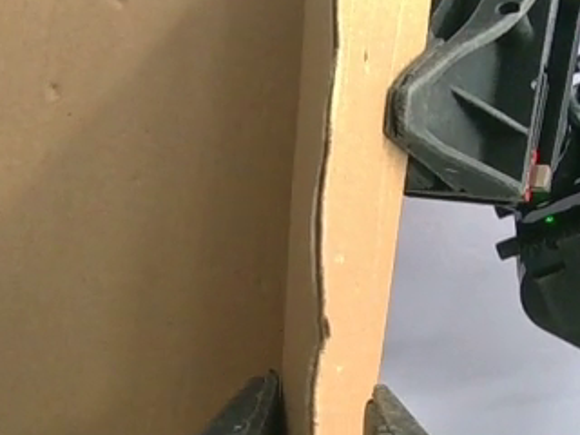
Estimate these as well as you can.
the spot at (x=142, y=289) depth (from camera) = 165mm
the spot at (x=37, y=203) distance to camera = 173mm
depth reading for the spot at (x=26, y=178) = 175mm
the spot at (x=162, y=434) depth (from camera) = 157mm
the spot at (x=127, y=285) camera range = 166mm
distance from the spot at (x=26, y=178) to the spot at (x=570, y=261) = 288mm
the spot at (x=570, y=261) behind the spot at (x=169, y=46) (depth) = 193mm
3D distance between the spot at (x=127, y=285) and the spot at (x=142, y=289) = 4mm
